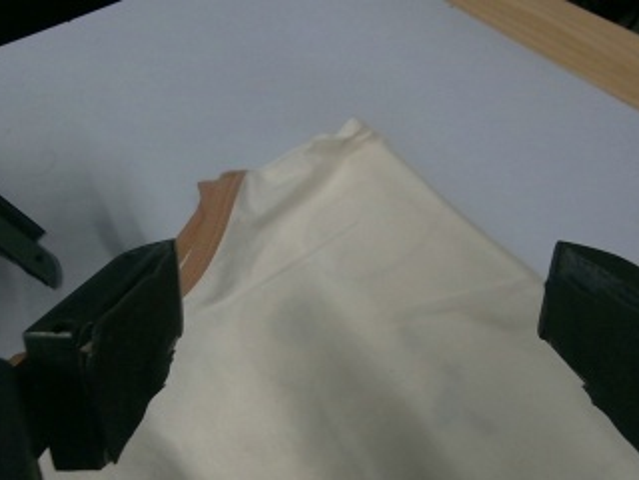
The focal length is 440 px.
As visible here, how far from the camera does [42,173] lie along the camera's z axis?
10.40 inches

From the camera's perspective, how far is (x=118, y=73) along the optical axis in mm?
315

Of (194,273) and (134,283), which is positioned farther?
(194,273)

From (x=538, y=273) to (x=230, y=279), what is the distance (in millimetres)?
143

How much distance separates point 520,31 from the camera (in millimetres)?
335

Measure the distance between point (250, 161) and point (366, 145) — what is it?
0.068m

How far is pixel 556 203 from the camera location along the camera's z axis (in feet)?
0.717

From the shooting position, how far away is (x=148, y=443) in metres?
0.172

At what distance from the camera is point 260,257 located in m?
0.216

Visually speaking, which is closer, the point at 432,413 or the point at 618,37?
the point at 432,413

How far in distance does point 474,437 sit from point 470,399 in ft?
0.045

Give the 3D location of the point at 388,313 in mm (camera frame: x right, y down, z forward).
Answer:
(31, 32, 193)

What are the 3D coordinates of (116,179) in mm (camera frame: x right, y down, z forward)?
(-120, -36, 256)

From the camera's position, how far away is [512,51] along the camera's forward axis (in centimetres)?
29.1

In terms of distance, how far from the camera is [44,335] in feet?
0.195

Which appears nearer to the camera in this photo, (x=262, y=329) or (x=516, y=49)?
(x=262, y=329)

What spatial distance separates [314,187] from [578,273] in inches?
6.61

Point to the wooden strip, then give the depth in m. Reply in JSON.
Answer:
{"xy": [632, 69], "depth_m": 0.301}

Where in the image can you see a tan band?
(208, 227)
